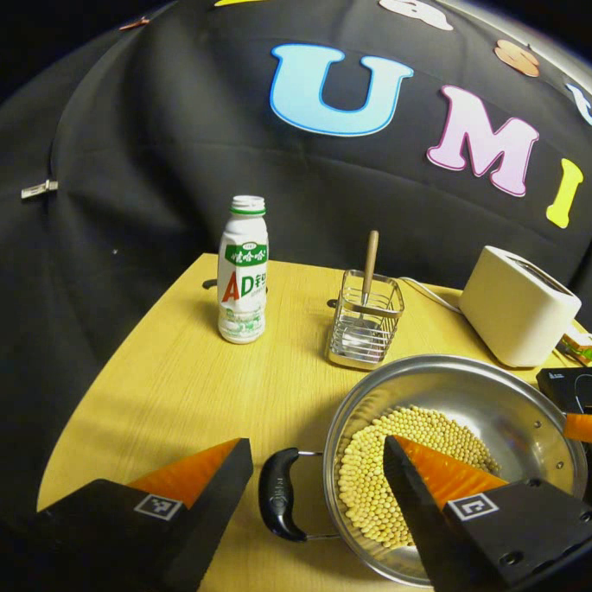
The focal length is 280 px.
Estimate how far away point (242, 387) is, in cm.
28.9
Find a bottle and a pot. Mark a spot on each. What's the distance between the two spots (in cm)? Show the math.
Bottle: pixel (243, 247), depth ≈ 27.9 cm
Pot: pixel (485, 398), depth ≈ 26.8 cm
Gap in the image plane ≈ 33.6 cm
Depth gap = 27.9 − 26.8 = 1.1 cm
Distance = √(gap in the image plane² + depth gap²) = √(33.6² + 1.1²) = 33.6 cm
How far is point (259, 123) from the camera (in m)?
0.453
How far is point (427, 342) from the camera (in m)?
0.429
